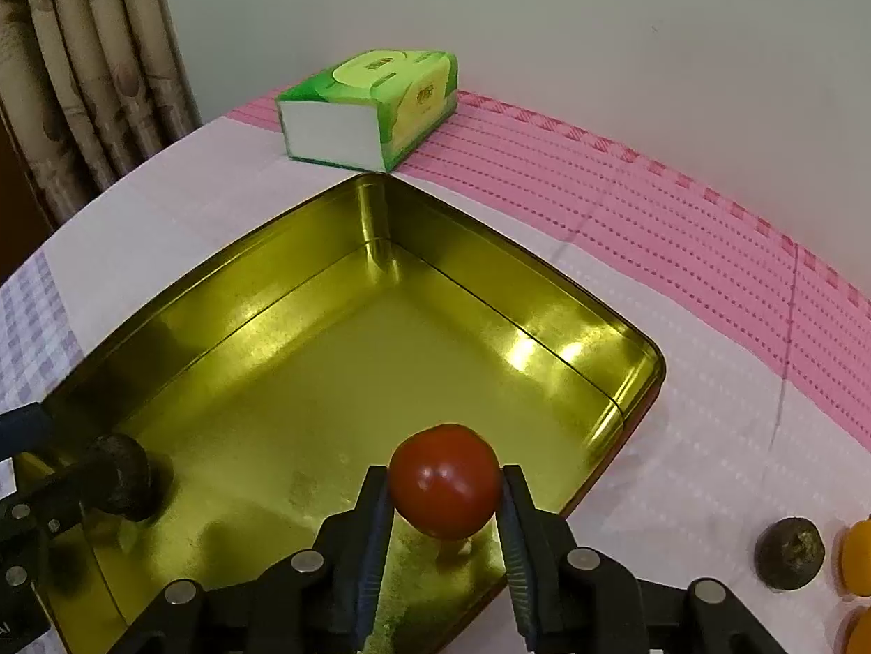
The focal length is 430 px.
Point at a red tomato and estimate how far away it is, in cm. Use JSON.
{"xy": [445, 480], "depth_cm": 10.5}
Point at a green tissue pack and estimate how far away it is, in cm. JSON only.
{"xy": [370, 105], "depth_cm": 24.5}
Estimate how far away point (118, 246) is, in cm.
26.1
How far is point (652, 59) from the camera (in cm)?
24.2
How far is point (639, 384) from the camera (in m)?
0.159
